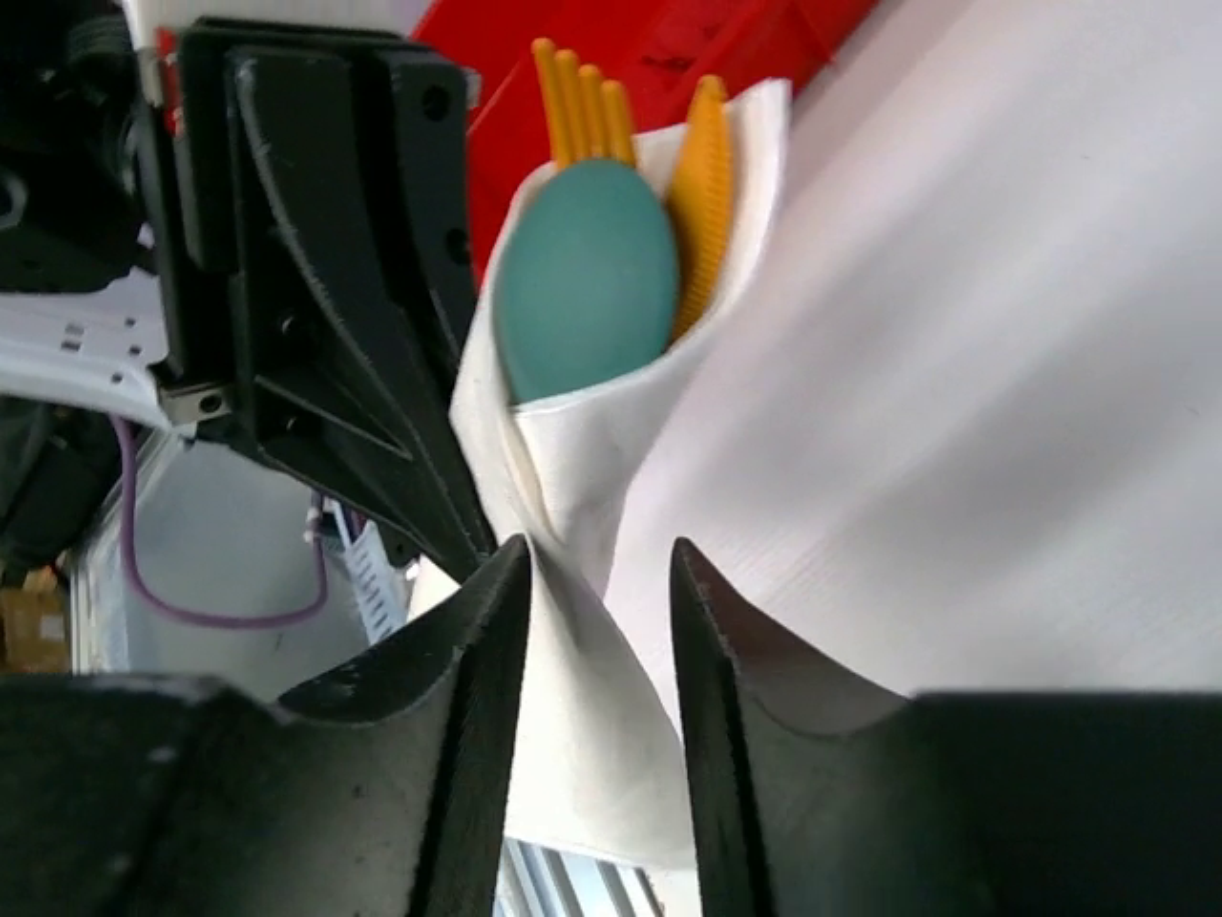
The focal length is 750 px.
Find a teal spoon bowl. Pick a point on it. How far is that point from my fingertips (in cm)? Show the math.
Where the fingertips would meet: pixel (599, 548), depth ≈ 14.9 cm
Teal spoon bowl: pixel (587, 276), depth ≈ 11.8 cm
Forward = object depth − fingertip depth = 11.8 − 14.9 = -3.1 cm
Right of the fingertips ≈ -0.1 cm
Down from the fingertips ≈ -4.7 cm
Straight-line distance = √(forward² + right² + down²) = √((-3.1)² + (-0.1)² + (-4.7)²) = 5.6 cm
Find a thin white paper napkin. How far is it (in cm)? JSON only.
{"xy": [600, 784], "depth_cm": 14.9}
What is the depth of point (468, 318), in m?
0.18
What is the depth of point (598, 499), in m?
0.14
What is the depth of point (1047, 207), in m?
0.32
